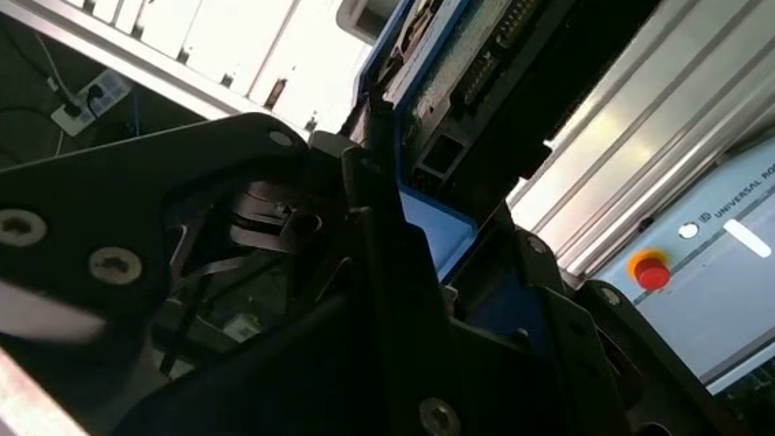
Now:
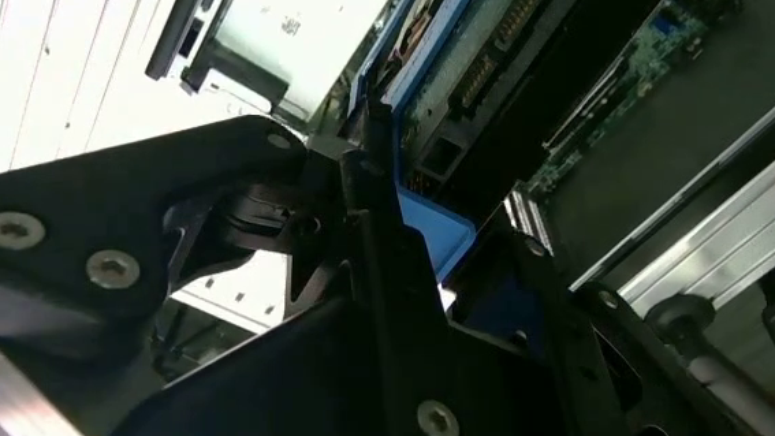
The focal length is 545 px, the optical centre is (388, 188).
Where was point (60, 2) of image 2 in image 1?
out of view
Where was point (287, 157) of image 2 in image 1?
on the gripper
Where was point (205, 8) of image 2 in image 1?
out of view
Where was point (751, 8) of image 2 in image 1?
out of view
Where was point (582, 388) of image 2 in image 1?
on the gripper
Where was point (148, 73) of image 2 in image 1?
out of view
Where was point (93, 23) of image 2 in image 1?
out of view
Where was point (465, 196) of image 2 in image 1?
moved
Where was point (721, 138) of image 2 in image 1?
out of view
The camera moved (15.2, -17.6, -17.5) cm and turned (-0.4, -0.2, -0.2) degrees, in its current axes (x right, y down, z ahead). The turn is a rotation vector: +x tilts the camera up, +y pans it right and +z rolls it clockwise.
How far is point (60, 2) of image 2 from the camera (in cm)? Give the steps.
Same point in image 1: out of view, so can't triangulate
Estimated depth ≈ 48.0 cm
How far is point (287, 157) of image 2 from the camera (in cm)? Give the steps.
Same point in image 1: it moves with the camera, so can't triangulate
Estimated depth ≈ 10.5 cm
